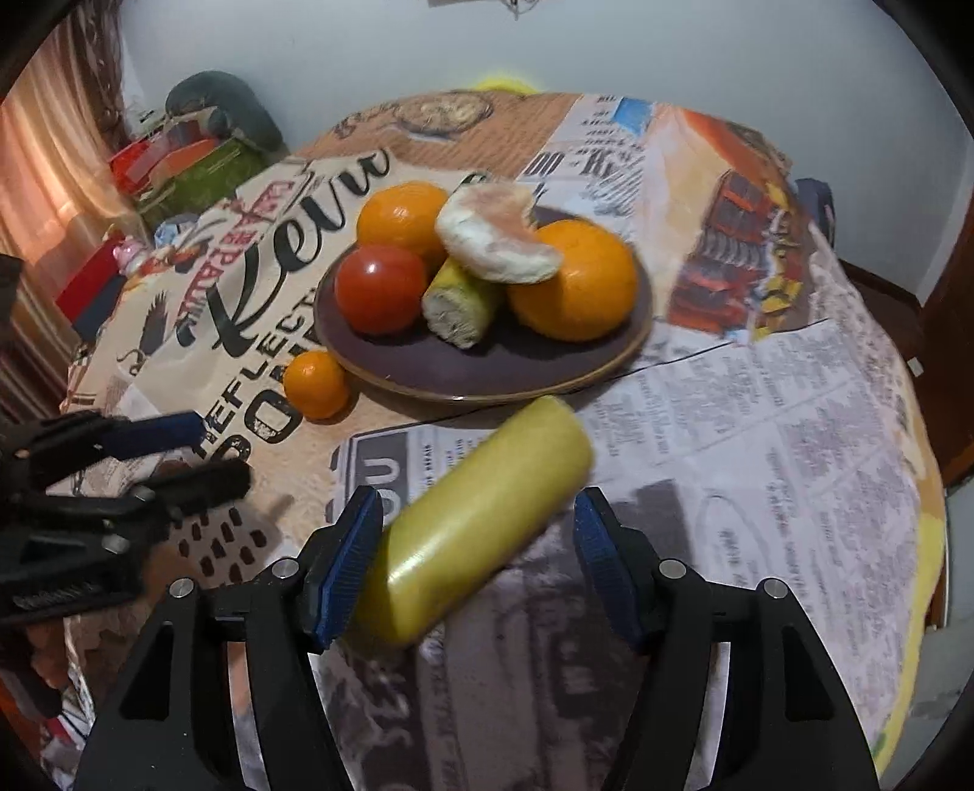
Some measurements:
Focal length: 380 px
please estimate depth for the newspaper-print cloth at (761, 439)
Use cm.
14.0 cm
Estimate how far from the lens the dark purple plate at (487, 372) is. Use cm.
17.2 cm
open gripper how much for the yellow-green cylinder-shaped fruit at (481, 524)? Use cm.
3.6 cm
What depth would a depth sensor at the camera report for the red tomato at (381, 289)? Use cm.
16.3 cm
